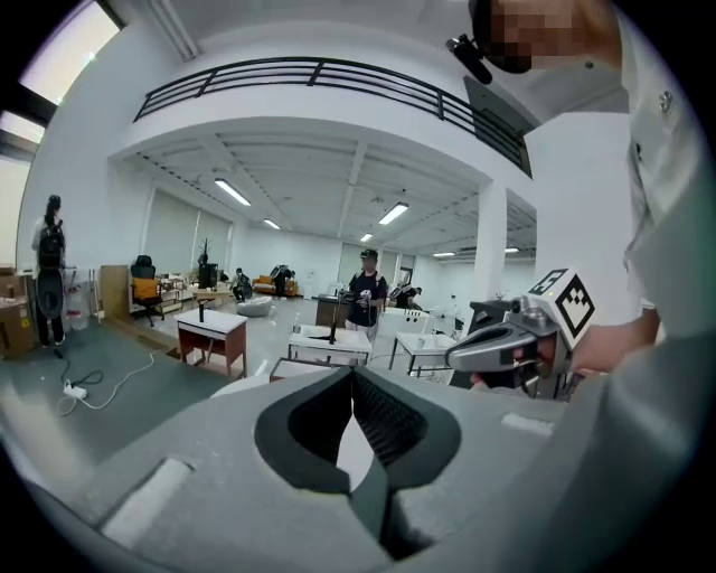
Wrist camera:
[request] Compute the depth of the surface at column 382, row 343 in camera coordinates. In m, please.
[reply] 3.56 meters
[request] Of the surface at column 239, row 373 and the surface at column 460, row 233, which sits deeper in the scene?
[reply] the surface at column 460, row 233
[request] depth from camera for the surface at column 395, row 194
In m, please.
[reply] 2.91 meters
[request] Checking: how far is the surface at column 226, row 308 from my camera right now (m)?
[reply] 3.78 meters
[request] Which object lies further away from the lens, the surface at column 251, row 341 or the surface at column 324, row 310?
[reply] the surface at column 324, row 310
